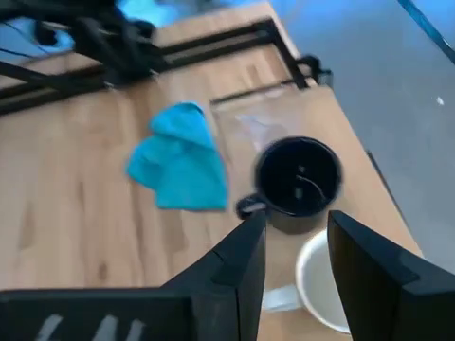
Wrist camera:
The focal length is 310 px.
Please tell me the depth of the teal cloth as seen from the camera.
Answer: 0.605 m
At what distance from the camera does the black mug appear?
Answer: 0.387 m
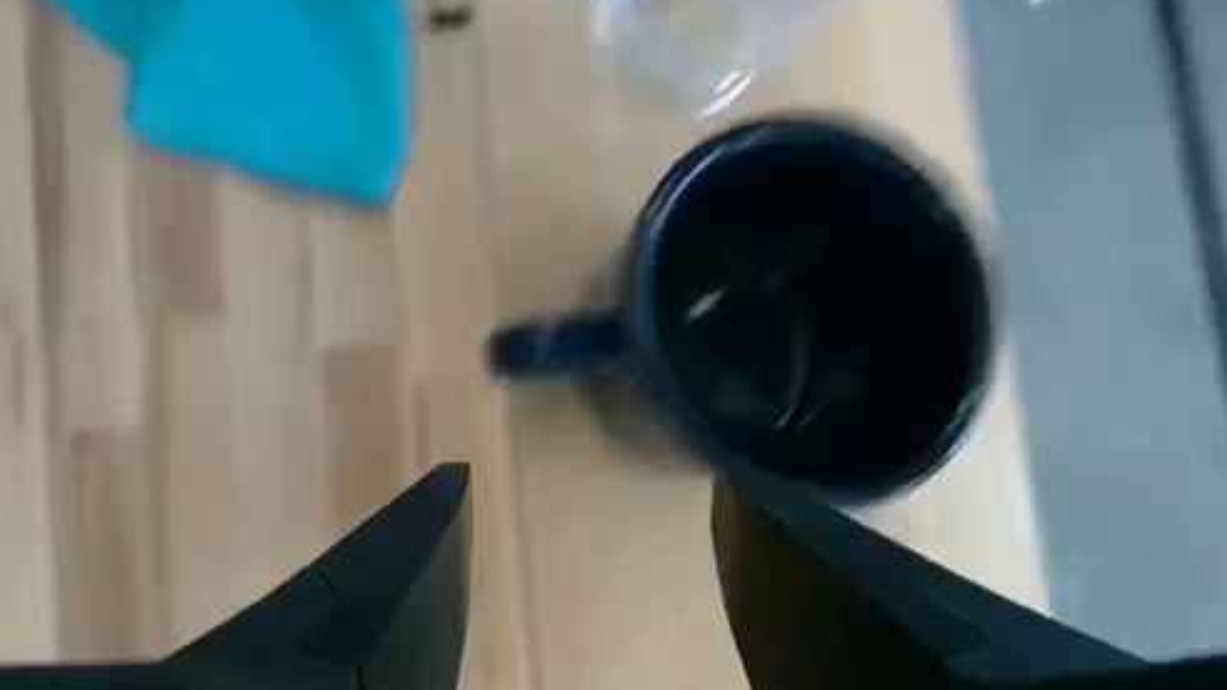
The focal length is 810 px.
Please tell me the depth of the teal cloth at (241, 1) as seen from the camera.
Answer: 0.402 m
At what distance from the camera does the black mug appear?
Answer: 0.270 m
